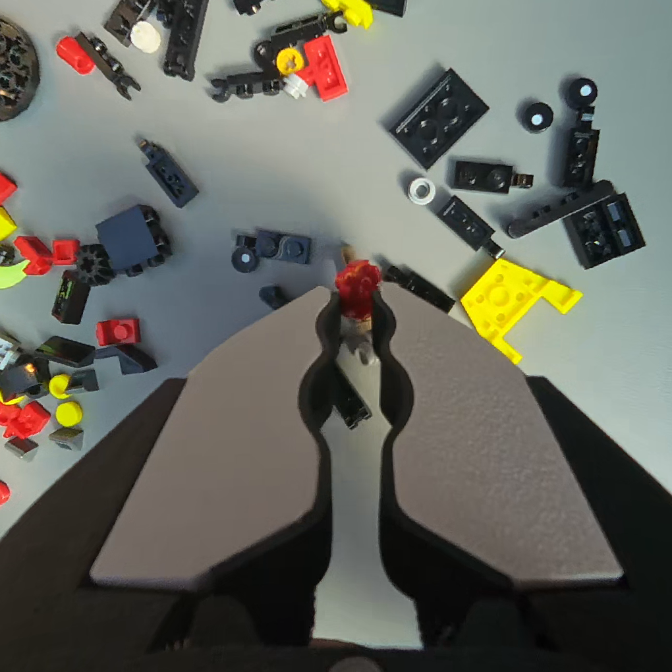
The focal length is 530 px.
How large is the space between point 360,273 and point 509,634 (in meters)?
0.099

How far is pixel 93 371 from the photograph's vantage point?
18.2cm

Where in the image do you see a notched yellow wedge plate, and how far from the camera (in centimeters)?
[516, 302], 15.0 centimeters

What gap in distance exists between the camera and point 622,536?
66 mm

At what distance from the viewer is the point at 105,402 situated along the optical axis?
18.3cm

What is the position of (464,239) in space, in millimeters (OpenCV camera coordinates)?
(38, -28, 151)

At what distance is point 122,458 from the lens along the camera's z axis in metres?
0.080

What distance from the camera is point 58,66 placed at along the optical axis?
0.565ft

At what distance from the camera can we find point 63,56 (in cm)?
16.5

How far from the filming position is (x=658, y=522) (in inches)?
2.69

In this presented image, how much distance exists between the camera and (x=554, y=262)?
0.150 metres

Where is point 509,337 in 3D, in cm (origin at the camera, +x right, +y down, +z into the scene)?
(5.2, 0.0, 15.5)
